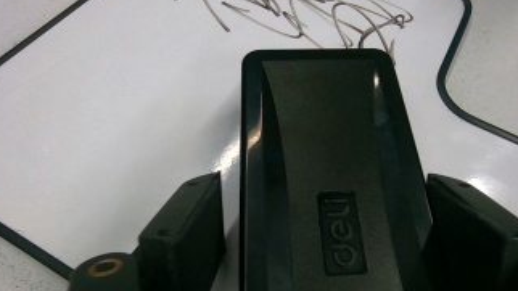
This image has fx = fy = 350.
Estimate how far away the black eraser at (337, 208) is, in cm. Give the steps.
Actual size ≈ 4.2 cm
Endpoints: (242, 208), (427, 208)
Size in the image = 427 - 242 = 185 px
Distance from the camera = focal length · actual size / size in the image = 350 · 4.2 / 185 = 7.9 cm
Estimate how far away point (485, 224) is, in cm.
6.7
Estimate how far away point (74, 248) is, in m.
0.109
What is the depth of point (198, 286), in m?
0.074
